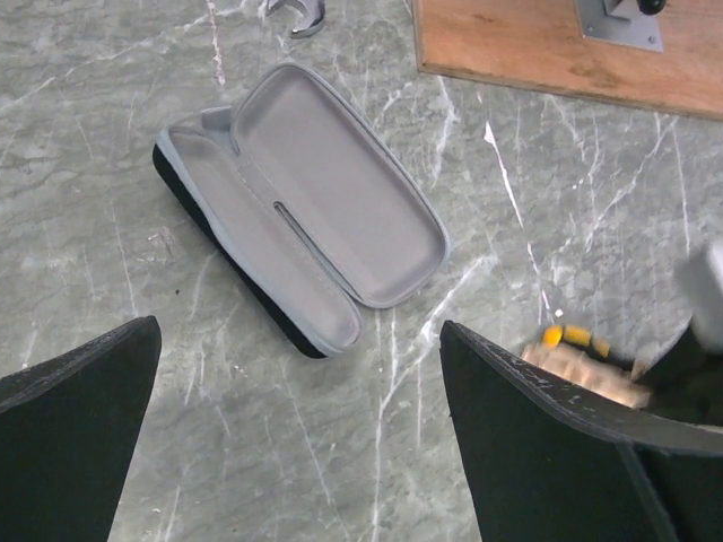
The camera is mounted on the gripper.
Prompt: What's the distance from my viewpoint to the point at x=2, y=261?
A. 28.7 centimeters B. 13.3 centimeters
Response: A. 28.7 centimeters

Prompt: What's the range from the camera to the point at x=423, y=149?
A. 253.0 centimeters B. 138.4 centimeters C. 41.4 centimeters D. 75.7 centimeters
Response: C. 41.4 centimeters

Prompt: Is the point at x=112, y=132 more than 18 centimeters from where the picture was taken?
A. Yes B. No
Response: A. Yes

